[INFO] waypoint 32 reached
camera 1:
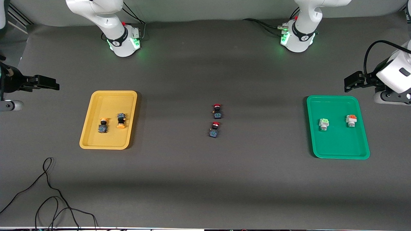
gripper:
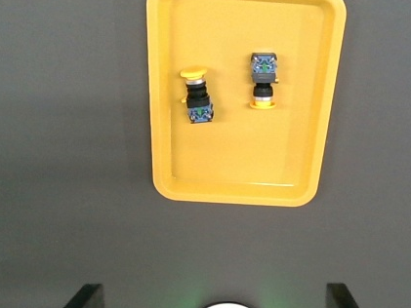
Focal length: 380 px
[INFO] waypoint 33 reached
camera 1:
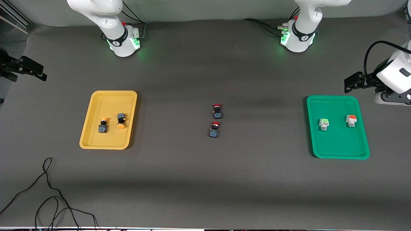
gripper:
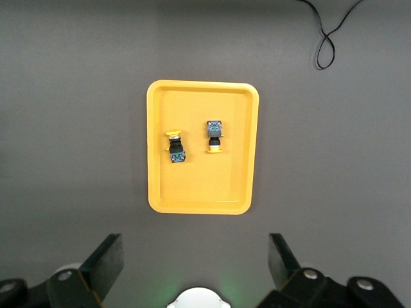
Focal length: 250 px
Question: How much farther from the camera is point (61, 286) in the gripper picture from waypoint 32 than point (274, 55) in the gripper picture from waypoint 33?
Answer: 16.3 cm.

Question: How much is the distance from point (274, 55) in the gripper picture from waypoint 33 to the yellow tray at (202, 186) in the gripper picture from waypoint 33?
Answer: 37.4 cm.

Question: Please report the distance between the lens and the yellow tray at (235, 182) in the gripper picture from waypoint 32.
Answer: 63.8 cm.

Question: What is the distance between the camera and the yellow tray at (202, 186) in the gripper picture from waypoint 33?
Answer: 66.4 cm.

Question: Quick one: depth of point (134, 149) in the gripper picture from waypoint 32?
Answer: 62.9 cm.

